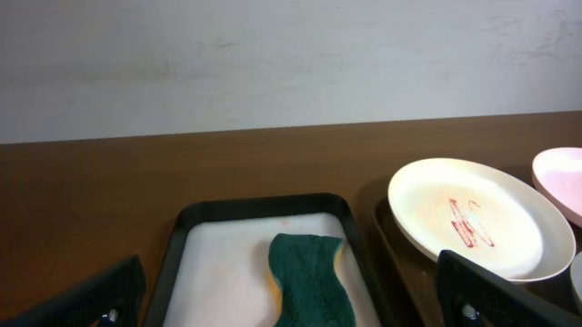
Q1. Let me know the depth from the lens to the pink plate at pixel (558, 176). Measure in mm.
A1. Roughly 409 mm.

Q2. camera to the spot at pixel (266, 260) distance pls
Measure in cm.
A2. 30 cm or so.

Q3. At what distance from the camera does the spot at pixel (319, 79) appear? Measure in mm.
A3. The depth is 586 mm.

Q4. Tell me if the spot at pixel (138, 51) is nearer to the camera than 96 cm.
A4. yes

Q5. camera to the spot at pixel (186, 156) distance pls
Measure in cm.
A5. Estimated at 51 cm.

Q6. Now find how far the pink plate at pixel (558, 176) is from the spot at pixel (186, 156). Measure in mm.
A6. approx 568 mm

